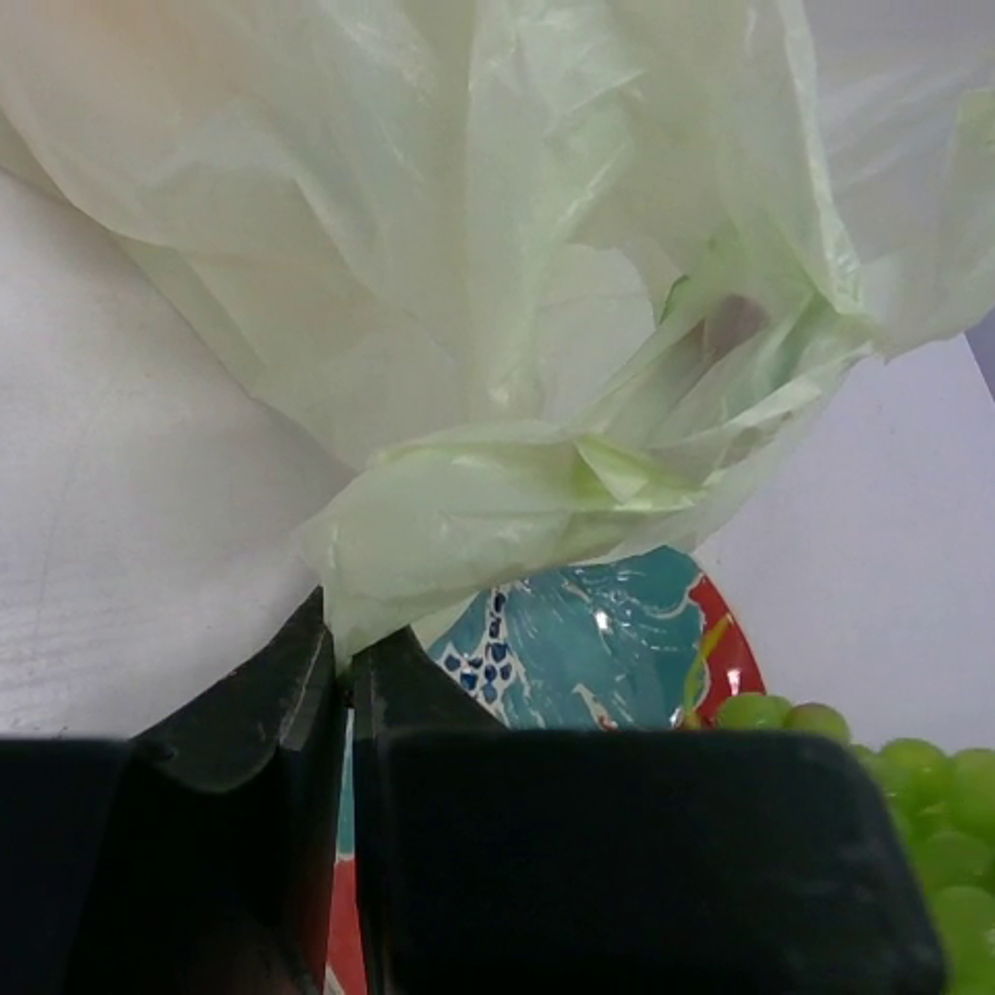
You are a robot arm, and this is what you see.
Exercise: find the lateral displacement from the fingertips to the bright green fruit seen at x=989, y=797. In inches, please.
right: 5.8
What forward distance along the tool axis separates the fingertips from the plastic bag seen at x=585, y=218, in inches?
1.9
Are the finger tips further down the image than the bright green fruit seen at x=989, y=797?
No
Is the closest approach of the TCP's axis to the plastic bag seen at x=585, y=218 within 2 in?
No
